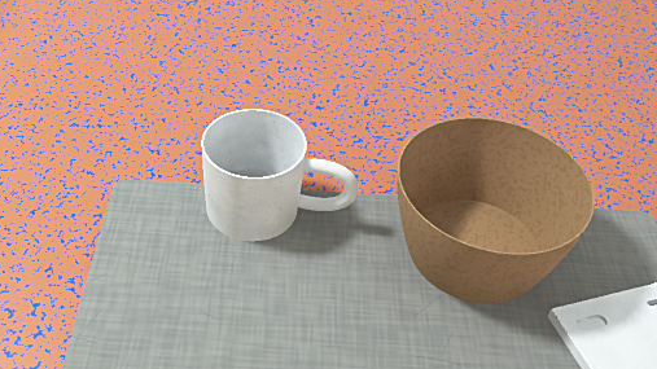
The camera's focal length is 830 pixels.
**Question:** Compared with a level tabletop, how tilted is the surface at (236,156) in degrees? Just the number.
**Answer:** 87

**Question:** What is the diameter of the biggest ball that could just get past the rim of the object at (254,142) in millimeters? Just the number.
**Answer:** 71

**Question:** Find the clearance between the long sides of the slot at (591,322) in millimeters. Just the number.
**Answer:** 10

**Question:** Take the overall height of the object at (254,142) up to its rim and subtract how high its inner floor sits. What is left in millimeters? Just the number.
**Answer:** 57

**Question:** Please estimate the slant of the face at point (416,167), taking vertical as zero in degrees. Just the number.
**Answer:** 13

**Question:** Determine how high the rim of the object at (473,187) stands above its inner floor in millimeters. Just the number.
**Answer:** 68

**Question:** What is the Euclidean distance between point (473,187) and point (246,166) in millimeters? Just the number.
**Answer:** 174

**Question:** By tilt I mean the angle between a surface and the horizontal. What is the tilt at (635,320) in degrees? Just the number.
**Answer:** 0

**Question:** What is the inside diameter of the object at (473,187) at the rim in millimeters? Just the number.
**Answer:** 128

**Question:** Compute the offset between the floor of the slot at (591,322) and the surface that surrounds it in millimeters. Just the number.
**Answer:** 3

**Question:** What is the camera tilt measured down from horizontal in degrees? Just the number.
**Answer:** 44

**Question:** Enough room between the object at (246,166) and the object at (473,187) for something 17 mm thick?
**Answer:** yes

